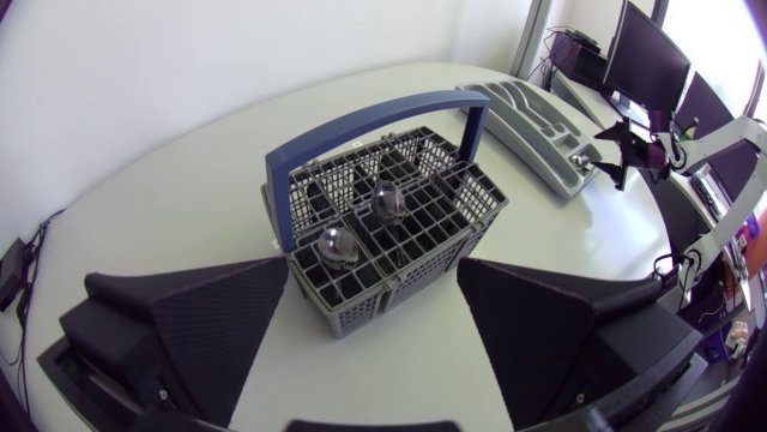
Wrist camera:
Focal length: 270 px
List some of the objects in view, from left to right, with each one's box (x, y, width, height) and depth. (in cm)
1. gray dishwasher cutlery basket: [262, 90, 246, 248], 25.8 cm
2. metal spoon: [318, 228, 42, 43], 20.3 cm
3. metal spoon: [370, 180, 37, 86], 22.0 cm
4. gray plastic cutlery tray: [457, 80, 145, 119], 49.2 cm
5. metal spoon: [569, 154, 23, 18], 51.9 cm

